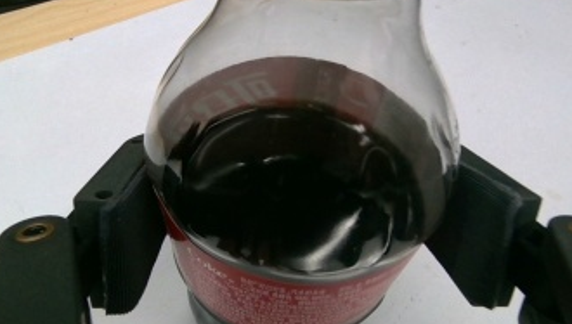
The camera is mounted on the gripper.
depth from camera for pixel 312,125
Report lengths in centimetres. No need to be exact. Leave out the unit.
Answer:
6
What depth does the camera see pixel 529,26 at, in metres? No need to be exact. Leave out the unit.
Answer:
0.32
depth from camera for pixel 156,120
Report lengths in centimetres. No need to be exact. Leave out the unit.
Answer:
7
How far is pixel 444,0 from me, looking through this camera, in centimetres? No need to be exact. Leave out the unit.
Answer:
33
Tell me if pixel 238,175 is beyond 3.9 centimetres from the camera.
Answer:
Yes.
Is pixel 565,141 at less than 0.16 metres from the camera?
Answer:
No.
